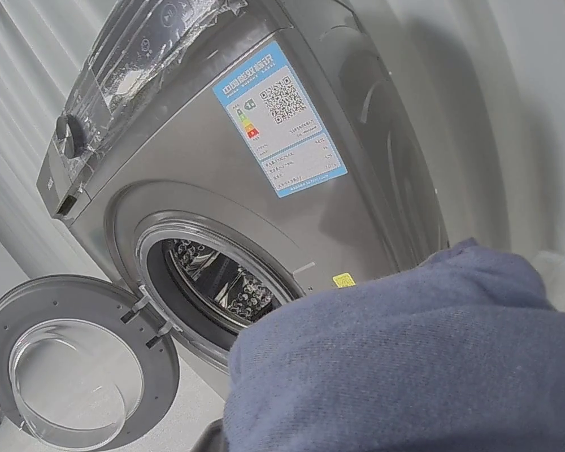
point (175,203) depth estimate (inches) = 13.5
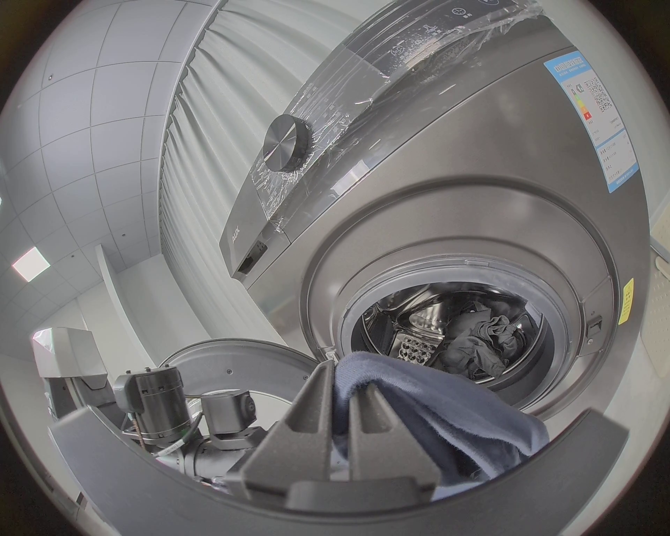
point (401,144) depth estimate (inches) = 4.7
